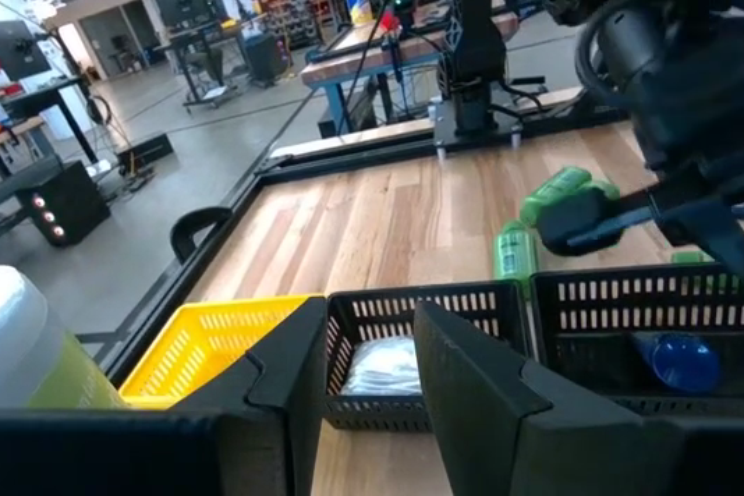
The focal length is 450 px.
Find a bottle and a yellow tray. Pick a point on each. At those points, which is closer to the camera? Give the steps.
Bottle: at (563, 177), depth ≈ 48.2 cm
Yellow tray: at (211, 330), depth ≈ 42.8 cm
Compare the depths: 42.8 < 48.2
Answer: yellow tray
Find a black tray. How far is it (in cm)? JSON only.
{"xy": [368, 314], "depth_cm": 37.7}
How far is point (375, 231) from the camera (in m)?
0.559
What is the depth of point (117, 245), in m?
3.112
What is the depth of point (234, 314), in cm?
41.4
